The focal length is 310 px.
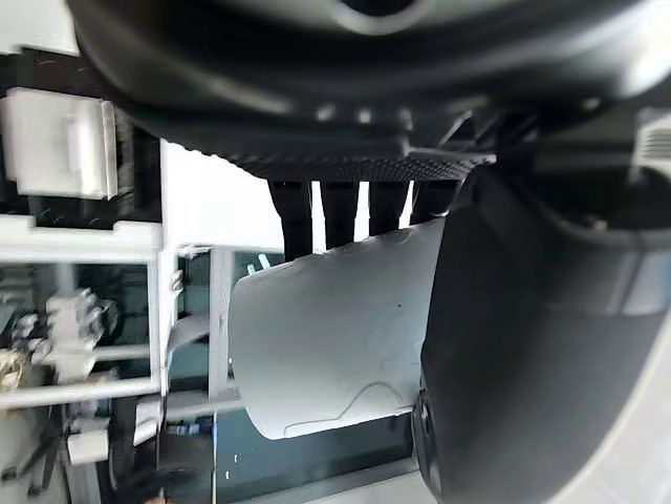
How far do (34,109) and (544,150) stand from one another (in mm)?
1431

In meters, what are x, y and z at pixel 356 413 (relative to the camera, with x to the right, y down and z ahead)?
(0.002, 0.041, 0.088)

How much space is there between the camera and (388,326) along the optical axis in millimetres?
84

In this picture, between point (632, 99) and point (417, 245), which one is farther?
point (417, 245)

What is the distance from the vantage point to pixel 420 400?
80 mm

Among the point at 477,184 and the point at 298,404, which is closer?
the point at 477,184

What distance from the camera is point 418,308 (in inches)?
3.26

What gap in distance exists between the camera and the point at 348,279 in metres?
0.091

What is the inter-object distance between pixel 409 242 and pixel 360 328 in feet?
0.096

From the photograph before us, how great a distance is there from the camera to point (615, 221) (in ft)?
0.133

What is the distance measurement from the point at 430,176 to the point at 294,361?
6.2 centimetres

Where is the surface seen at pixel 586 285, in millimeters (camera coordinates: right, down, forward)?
(32, 2, 42)

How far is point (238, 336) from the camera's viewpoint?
9.4 centimetres

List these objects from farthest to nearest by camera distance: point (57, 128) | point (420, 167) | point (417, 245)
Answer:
point (57, 128) → point (417, 245) → point (420, 167)

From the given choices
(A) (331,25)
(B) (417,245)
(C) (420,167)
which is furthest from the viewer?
(B) (417,245)

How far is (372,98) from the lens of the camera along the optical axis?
4.7 centimetres

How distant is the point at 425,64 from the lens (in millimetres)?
42

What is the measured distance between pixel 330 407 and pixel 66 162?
1370mm

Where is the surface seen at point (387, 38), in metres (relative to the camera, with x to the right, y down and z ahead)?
(0.005, -0.029, 0.040)

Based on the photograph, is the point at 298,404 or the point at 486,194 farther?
the point at 298,404

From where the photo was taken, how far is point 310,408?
0.089m

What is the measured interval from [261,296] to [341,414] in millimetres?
41

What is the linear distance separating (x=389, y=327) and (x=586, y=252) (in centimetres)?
5.0
